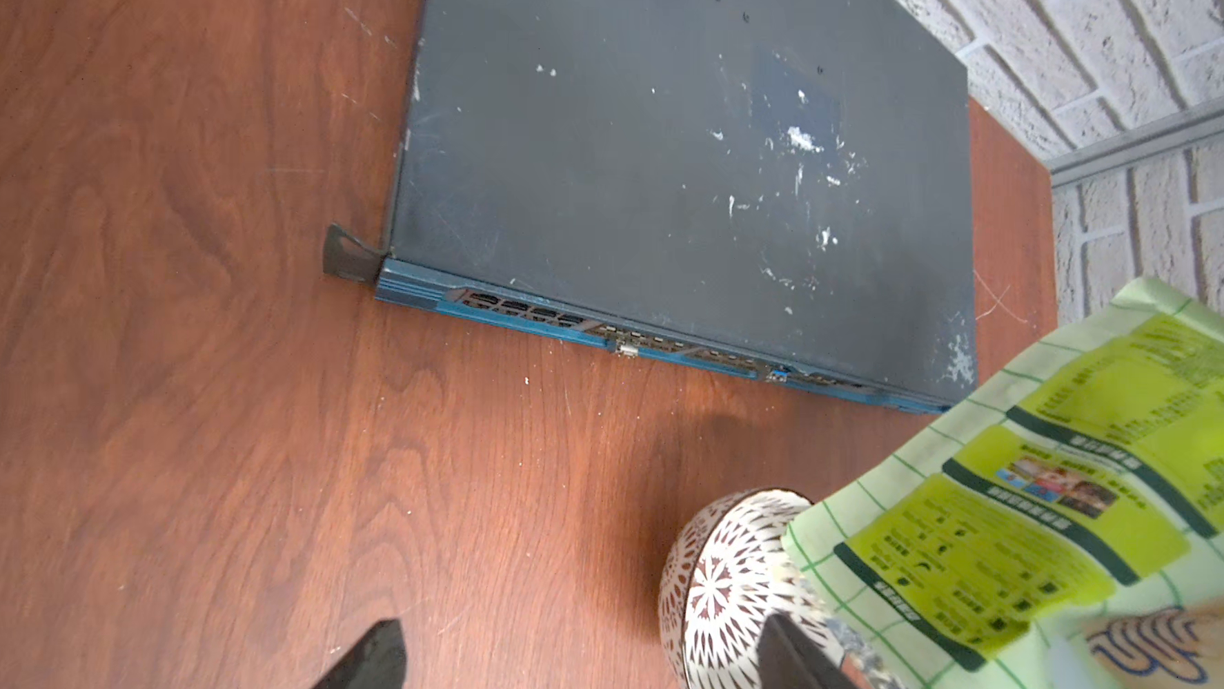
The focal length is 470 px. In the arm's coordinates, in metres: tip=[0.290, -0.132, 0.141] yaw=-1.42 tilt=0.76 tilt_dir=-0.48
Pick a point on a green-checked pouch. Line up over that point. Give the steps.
Green-checked pouch: pixel (1009, 516)
Where the gripper would land: (444, 525)
Error right in the image ~ 0.196 m
Error up in the image ~ 0.007 m
Image right, in the arm's axes = (cos(yaw), sin(yaw)) = (cos(-1.42), sin(-1.42)) = (0.150, -0.989)
Image up, in the arm's axes = (-sin(yaw), cos(yaw)) = (0.989, 0.150)
Move = error right * image right + error up * image up = 0.196 * (0.150, -0.989) + 0.007 * (0.989, 0.150) = (0.036, -0.193) m
Goal = tip + move = (0.290, -0.132) + (0.036, -0.193) = (0.326, -0.325) m
Distance to move = sqrt(0.036**2 + (-0.193)**2) = 0.196 m
Lined up before the move (within 0.02 m)? 0.196 >= 0.02, so no
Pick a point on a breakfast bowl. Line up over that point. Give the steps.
Breakfast bowl: pixel (715, 587)
Where the gripper would land: (444, 525)
Error right in the image ~ 0.143 m
Error up in the image ~ -0.041 m
Image right, in the arm's axes = (cos(yaw), sin(yaw)) = (cos(-1.42), sin(-1.42)) = (0.150, -0.989)
Image up, in the arm's axes = (-sin(yaw), cos(yaw)) = (0.989, 0.150)
Move = error right * image right + error up * image up = 0.143 * (0.150, -0.989) + (-0.041) * (0.989, 0.150) = (-0.019, -0.148) m
Goal = tip + move = (0.290, -0.132) + (-0.019, -0.148) = (0.271, -0.280) m
Distance to move = sqrt((-0.019)**2 + (-0.148)**2) = 0.149 m
Lined up before the move (within 0.02 m)? 0.149 >= 0.02, so no
